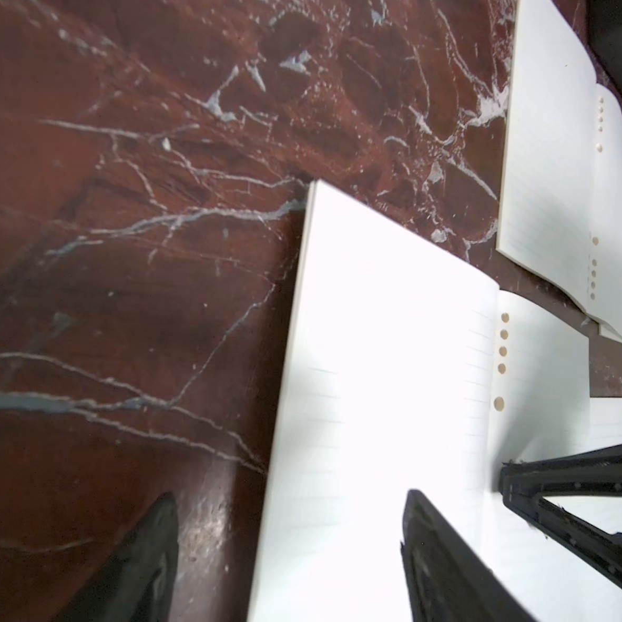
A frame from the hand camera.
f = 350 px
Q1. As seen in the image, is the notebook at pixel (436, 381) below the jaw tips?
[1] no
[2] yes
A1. [1] no

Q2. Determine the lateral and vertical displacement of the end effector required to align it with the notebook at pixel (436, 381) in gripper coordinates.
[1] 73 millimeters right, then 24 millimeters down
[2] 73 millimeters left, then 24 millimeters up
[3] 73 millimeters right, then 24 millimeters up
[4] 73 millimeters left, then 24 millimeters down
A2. [1] 73 millimeters right, then 24 millimeters down

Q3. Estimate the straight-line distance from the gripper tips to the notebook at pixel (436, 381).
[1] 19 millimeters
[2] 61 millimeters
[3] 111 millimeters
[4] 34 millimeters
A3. [3] 111 millimeters

